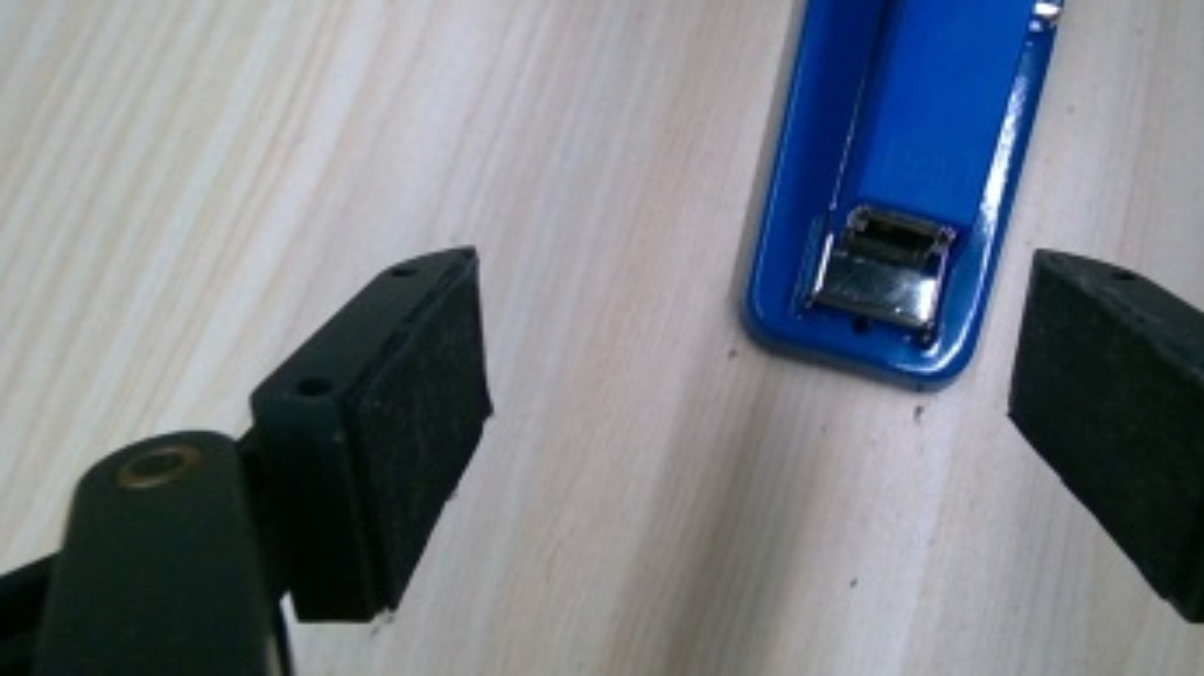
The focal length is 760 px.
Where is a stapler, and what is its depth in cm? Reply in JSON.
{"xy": [911, 124], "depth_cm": 13.6}
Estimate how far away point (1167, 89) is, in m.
0.179
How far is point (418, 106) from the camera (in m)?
0.177
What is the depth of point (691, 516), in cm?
15.5
